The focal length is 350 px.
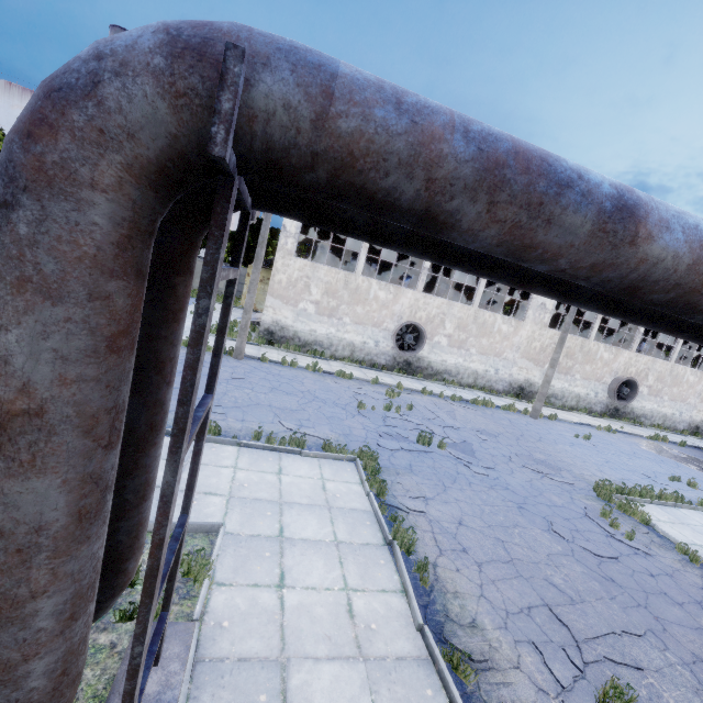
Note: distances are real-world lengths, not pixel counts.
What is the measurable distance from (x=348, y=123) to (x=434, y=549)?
7.41 meters

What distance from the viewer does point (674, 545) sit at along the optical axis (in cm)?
966

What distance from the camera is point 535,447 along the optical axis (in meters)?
15.1

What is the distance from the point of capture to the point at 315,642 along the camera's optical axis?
14.8 ft

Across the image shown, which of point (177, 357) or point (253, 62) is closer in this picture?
point (253, 62)

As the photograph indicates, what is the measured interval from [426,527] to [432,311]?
16755 millimetres

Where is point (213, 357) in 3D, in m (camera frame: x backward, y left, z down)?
(-2.76, 1.08, 0.05)

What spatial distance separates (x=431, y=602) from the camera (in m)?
5.52

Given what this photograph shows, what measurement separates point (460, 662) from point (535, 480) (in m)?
8.20

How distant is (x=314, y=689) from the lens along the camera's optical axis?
3.95 metres

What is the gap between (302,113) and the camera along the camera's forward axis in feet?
4.72

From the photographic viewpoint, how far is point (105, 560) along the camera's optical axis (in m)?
2.77

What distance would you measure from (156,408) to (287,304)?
18.4m

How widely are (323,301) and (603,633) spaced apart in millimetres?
17997

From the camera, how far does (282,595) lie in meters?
5.02

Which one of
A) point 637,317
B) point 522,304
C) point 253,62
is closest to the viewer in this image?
point 253,62

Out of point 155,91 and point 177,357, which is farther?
point 177,357

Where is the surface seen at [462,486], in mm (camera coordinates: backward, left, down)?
(-9805, -3110, 3753)

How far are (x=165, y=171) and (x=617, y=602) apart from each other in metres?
9.68

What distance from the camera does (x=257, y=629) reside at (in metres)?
4.46

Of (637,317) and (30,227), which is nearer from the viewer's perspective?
(30,227)

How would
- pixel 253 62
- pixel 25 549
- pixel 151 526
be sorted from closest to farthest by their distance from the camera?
pixel 253 62 < pixel 25 549 < pixel 151 526

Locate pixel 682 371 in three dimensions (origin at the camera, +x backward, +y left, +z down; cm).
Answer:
(-2803, -2641, 162)
